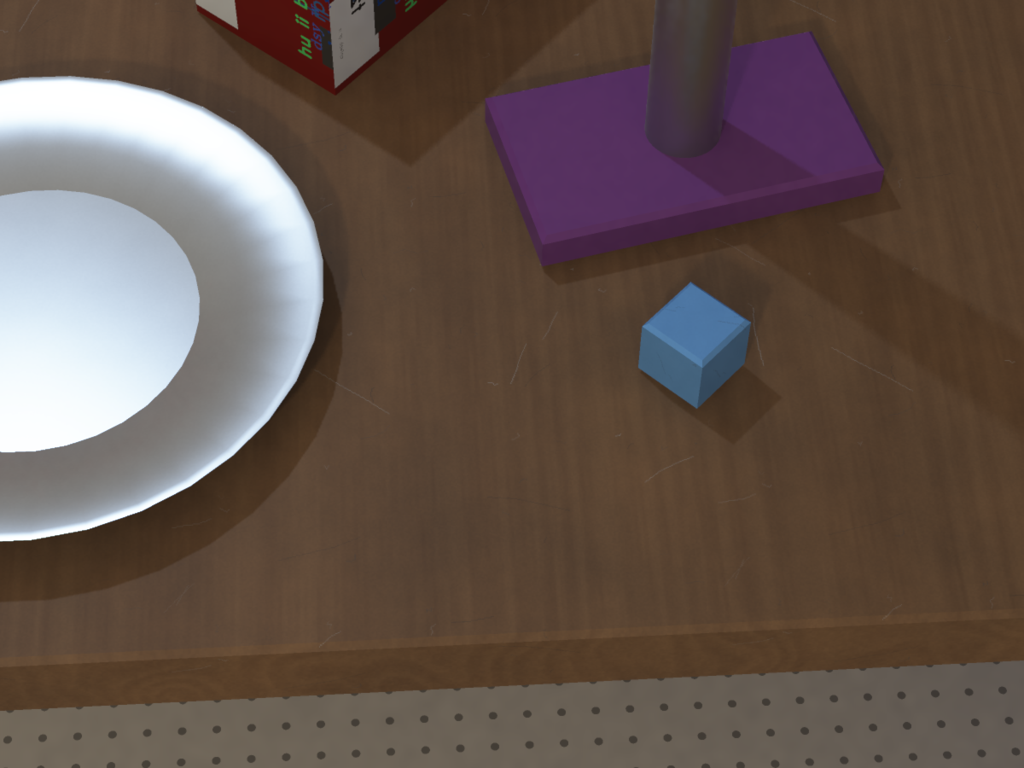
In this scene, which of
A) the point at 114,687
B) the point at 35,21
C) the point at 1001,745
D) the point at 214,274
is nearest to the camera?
the point at 114,687

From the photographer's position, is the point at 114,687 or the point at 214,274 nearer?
the point at 114,687

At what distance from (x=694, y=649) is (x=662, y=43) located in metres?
0.193

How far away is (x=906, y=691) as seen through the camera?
1346 mm

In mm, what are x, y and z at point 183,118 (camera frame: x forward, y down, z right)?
(752, -89, -110)

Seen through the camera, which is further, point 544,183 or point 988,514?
point 544,183

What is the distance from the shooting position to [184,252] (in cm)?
73.2

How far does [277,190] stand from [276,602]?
0.148 m

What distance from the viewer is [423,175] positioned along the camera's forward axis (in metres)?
0.759

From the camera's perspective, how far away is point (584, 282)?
732 mm

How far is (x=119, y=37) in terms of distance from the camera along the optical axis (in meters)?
0.796

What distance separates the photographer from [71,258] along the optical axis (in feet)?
2.395

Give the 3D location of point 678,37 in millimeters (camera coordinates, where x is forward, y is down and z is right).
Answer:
(702, -109, 52)

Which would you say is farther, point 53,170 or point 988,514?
point 53,170

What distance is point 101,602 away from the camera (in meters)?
0.658

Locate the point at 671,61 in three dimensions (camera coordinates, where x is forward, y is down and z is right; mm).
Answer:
(712, -103, 51)

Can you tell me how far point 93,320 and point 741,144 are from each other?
222 millimetres

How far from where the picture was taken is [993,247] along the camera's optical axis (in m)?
0.743

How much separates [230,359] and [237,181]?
2.83 inches

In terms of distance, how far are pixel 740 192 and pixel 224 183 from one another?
0.559 feet

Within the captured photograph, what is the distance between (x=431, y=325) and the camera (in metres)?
0.721

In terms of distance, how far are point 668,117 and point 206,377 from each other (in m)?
0.173

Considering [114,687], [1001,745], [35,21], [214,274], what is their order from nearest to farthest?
[114,687], [214,274], [35,21], [1001,745]
